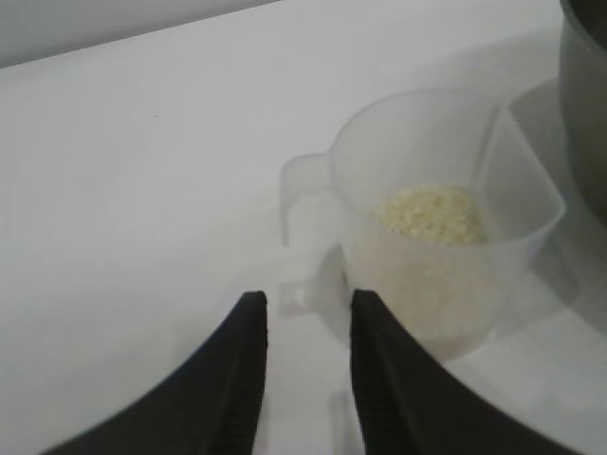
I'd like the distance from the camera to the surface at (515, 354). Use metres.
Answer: Approx. 0.19m
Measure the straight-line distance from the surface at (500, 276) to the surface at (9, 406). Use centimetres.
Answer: Approx. 20cm
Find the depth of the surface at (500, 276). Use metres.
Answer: Approx. 0.21m
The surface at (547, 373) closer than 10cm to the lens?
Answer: No
